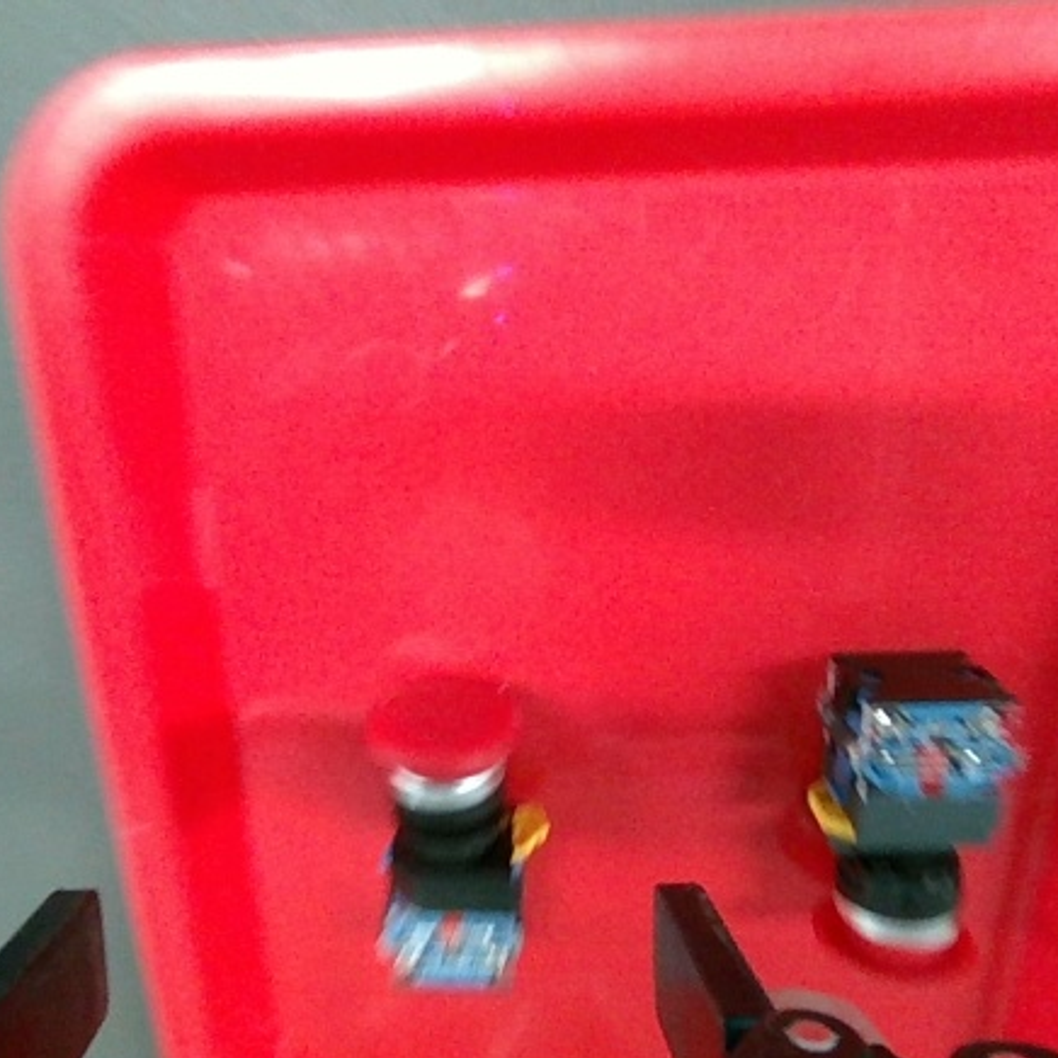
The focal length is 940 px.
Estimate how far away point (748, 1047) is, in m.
0.10
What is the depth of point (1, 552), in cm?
23.9
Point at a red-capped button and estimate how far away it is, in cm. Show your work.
Pixel: (447, 726)
Opposite edges: (367, 727), (518, 727)
Size in pixels = 518 − 367 = 151 px
True size ≈ 3.8 cm
Depth = focal length × true size / size in pixels = 940 × 3.8 / 151 = 23.7 cm
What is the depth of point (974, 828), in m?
0.21
